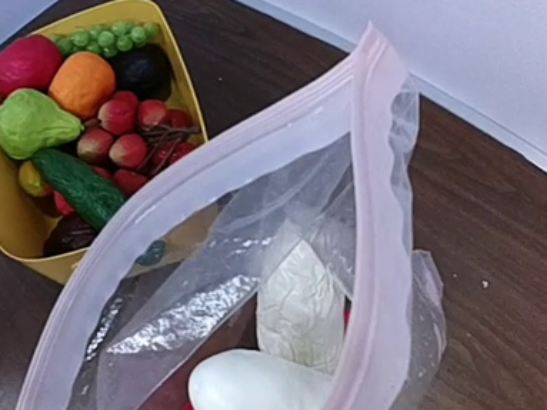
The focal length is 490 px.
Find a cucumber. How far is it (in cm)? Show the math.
Location: (94, 199)
Edges: (63, 196), (91, 168)
Span in the image = sqrt((91 - 63)**2 + (196 - 168)**2) = 40 px
Real span ~ 3.6 cm
Depth = focal length * real span / span in the image = 490 * 3.6 / 40 = 44.1 cm
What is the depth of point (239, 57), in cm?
61.9
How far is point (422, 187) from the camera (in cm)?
47.7
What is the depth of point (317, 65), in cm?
59.0
